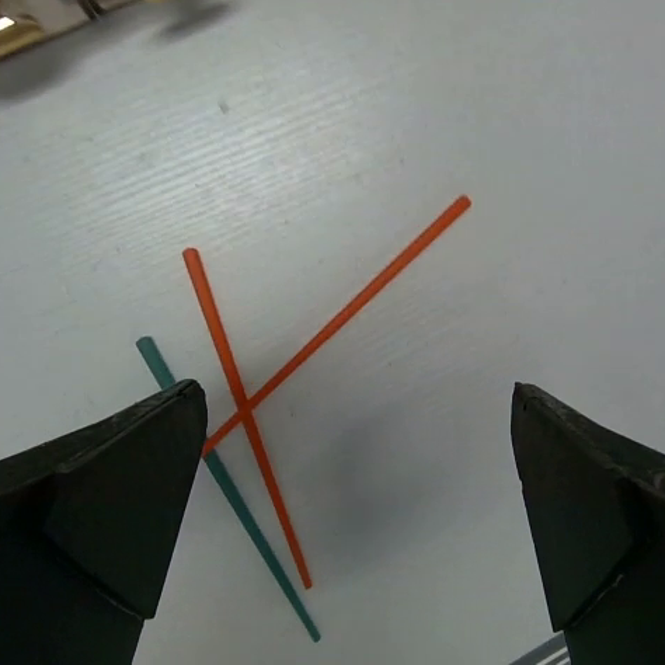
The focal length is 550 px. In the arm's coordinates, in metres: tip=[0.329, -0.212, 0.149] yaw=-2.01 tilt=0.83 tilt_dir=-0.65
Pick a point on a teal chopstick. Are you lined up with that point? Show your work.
Teal chopstick: pixel (148, 345)
Where the gripper would land if lowered vertically: (308, 347)
Gap right in the picture ≈ -0.076 m
Gap up in the picture ≈ 0.002 m
Picture right, in the arm's axes = (cos(yaw), sin(yaw)) = (cos(-2.01), sin(-2.01)) = (-0.425, -0.905)
Picture up, in the arm's axes = (-sin(yaw), cos(yaw)) = (0.905, -0.425)
Move = gap right × picture right + gap up × picture up = -0.076 × (-0.425, -0.905) + 0.002 × (0.905, -0.425) = (0.034, 0.068) m
Target = tip + move = (0.329, -0.212) + (0.034, 0.068) = (0.363, -0.144) m
Length of the move = √(0.034² + 0.068²) = 0.076 m
Lined up (within 0.02 m)? 0.076 ≥ 0.02, so no
